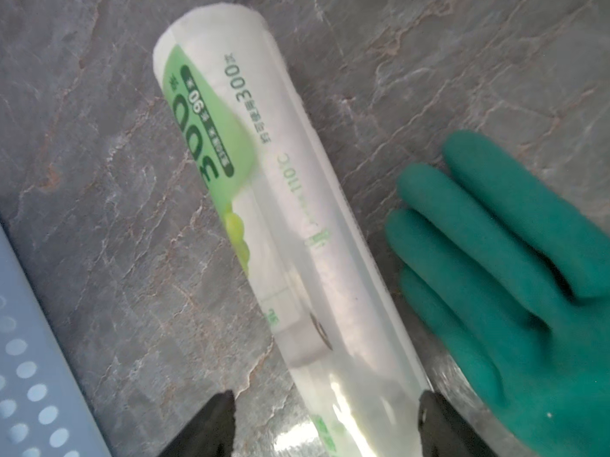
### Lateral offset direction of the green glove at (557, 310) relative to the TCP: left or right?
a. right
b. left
a.

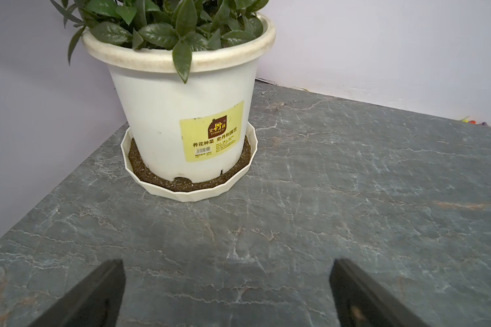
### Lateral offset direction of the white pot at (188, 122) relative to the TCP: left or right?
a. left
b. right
a.

